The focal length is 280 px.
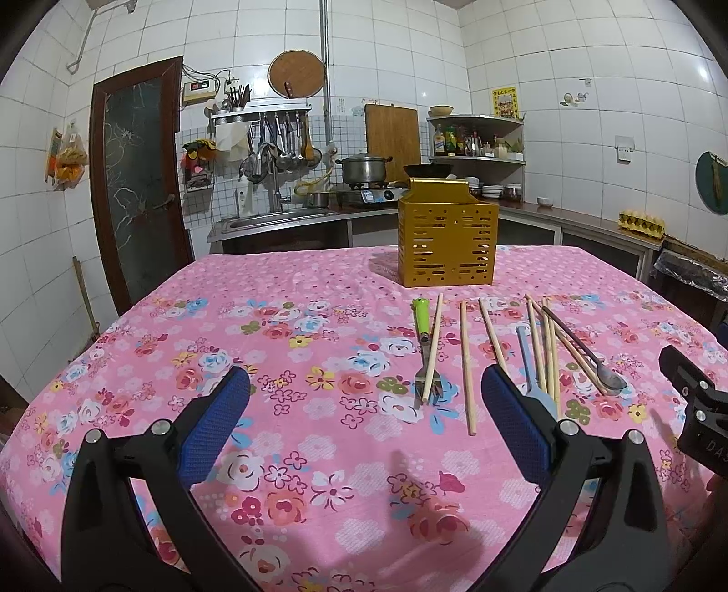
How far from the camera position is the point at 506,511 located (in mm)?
113

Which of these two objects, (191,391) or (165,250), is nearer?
(191,391)

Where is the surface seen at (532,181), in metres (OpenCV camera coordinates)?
(1.264, -0.809, 1.713)

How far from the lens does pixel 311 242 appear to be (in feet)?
4.167

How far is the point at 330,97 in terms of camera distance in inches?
58.66

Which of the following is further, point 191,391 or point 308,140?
point 308,140

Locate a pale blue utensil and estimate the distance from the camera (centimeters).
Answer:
(526, 360), 24.8 centimeters

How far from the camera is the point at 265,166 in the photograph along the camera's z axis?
1387 mm

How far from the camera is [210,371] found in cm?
24.8

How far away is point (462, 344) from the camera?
0.284 meters

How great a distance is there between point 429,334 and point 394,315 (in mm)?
60

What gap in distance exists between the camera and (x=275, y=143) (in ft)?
4.558

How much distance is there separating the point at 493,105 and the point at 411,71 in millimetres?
729

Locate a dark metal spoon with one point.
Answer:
[609,377]

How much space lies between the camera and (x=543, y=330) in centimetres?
29.1

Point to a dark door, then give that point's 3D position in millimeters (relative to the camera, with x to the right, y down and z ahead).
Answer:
(137, 191), at (-1339, -582, 1185)

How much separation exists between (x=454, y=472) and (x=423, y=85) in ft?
7.741

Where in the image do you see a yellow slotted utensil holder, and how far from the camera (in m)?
[448, 239], 0.403 m

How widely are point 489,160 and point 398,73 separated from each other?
93.5 cm

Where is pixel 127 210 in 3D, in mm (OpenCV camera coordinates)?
(-1411, -476, 1188)

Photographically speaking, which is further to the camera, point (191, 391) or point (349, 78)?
point (349, 78)

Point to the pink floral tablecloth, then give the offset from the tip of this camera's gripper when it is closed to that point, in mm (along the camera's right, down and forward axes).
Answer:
(282, 328), offset (-98, 12, 200)

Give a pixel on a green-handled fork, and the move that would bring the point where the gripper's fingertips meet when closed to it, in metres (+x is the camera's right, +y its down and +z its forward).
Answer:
(423,337), offset (0.065, 0.016, 0.164)
